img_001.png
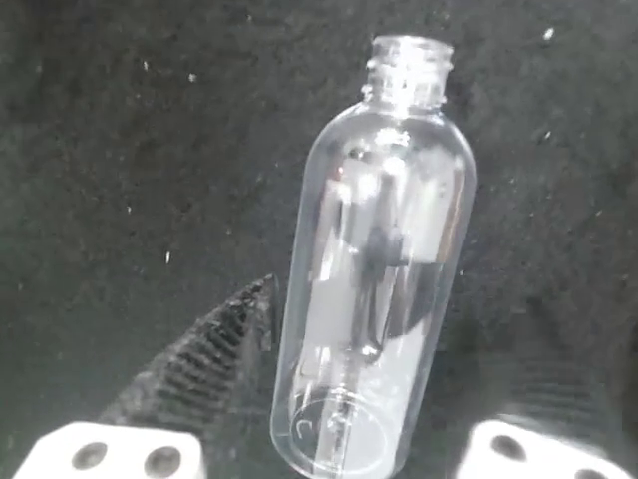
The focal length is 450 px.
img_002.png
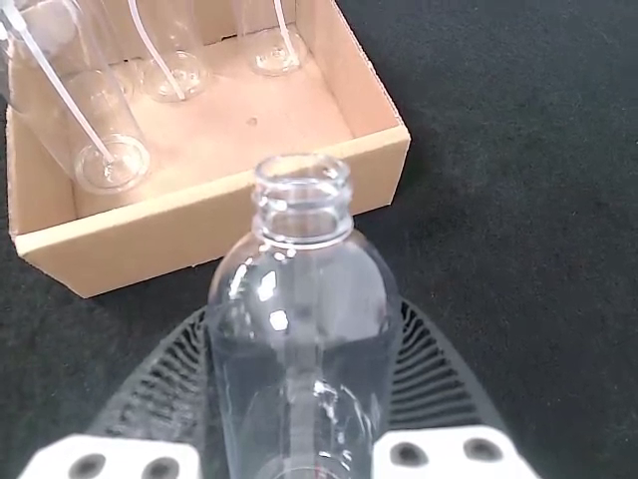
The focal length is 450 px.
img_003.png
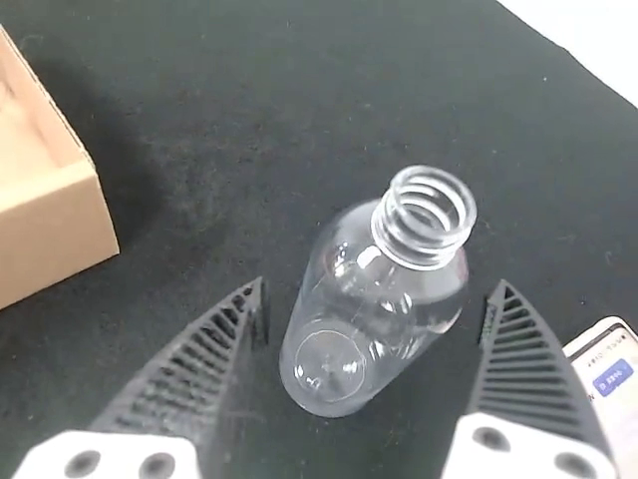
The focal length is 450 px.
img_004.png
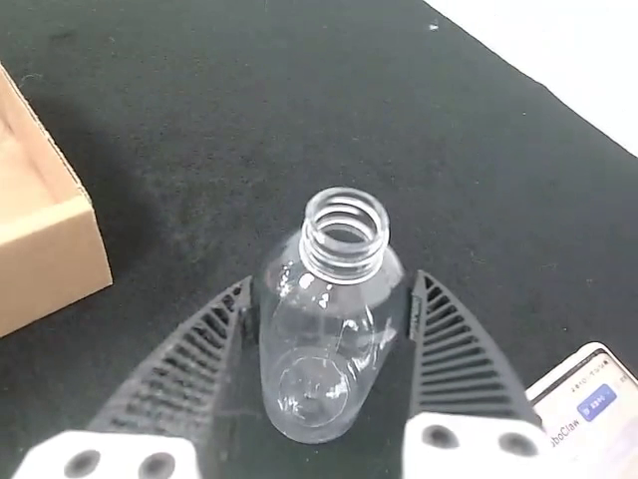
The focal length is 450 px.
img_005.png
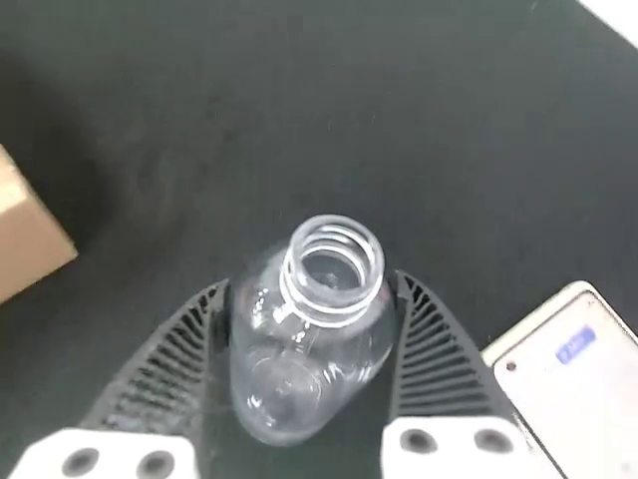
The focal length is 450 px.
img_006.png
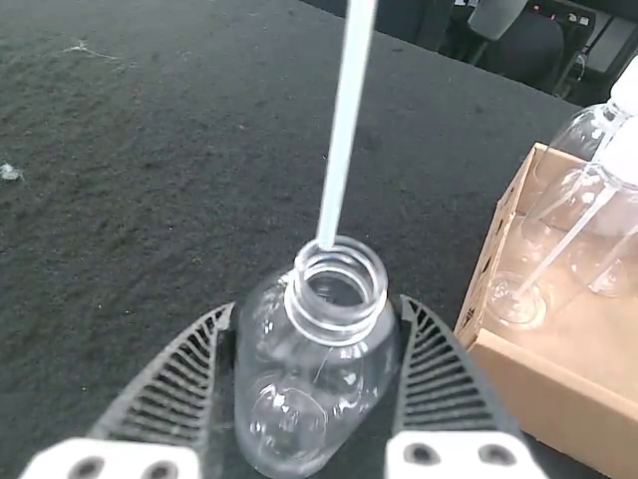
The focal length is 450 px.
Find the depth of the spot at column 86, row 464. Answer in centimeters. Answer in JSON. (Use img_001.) {"estimate_cm": 8.6}
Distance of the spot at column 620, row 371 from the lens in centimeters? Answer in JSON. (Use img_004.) {"estimate_cm": 21.4}
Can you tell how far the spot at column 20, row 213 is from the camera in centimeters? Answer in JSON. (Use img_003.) {"estimate_cm": 14.7}
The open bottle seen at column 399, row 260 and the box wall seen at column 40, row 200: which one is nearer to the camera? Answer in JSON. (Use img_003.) {"estimate": "open bottle"}
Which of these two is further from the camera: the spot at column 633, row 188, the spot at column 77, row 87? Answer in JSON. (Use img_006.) {"estimate": "spot at column 77, row 87"}
